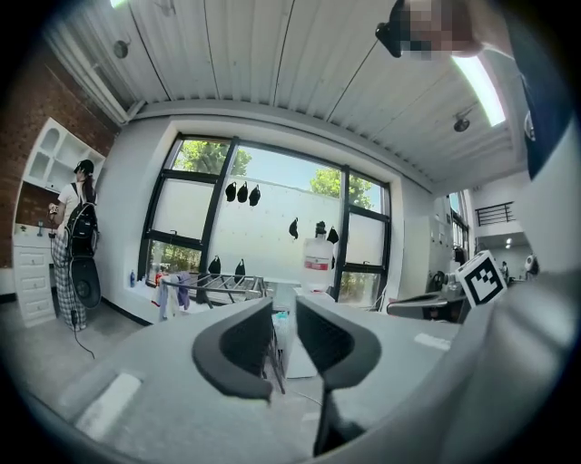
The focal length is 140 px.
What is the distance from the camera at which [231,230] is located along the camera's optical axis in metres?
1.584

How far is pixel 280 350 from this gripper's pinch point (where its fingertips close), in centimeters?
159.6

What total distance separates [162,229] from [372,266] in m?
2.946

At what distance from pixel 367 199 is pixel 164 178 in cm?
304.0

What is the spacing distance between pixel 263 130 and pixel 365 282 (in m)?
2.613

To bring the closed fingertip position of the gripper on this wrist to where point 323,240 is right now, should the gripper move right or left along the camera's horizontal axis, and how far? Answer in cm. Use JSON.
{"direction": "right", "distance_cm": 30.0}

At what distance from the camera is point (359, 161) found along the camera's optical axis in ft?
5.801

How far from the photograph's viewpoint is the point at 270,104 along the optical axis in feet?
4.400

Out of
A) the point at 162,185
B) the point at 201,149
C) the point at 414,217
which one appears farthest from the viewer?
the point at 414,217

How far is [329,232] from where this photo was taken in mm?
1817

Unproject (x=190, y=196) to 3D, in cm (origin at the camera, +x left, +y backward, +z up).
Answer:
(120.1, -148.1, 43.4)

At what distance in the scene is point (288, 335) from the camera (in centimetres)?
108.8

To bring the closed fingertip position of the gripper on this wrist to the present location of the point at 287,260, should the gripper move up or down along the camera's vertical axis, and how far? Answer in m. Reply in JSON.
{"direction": "down", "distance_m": 0.317}

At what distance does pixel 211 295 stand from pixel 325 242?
1474 mm

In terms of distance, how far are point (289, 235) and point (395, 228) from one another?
173.1 cm

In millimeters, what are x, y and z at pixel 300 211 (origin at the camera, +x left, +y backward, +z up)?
(-176, -1771, 253)

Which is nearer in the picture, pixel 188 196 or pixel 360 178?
pixel 188 196

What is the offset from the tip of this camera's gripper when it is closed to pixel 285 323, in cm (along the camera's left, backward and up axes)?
(1.8, -116.0, -91.0)

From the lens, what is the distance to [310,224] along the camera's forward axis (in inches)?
70.07

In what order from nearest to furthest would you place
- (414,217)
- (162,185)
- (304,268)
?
1. (304,268)
2. (162,185)
3. (414,217)

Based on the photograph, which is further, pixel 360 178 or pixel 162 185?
pixel 360 178

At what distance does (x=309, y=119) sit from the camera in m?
1.440

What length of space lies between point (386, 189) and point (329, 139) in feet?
4.692

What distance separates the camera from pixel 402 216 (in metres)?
1.757

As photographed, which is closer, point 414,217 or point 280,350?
point 280,350

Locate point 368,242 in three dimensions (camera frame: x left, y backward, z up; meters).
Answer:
(-1.249, -1.915, -0.178)

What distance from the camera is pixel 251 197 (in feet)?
5.417
